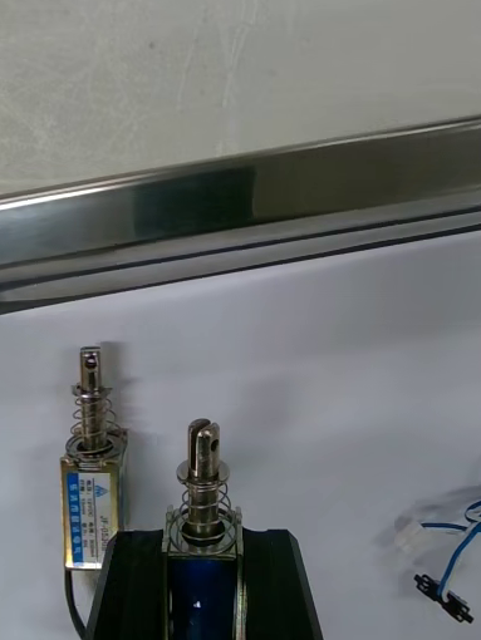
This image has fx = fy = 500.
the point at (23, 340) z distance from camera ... 11 centimeters
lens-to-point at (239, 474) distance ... 13 centimeters
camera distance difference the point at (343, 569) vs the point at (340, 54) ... 3 centimeters
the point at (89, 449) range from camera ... 11 centimeters
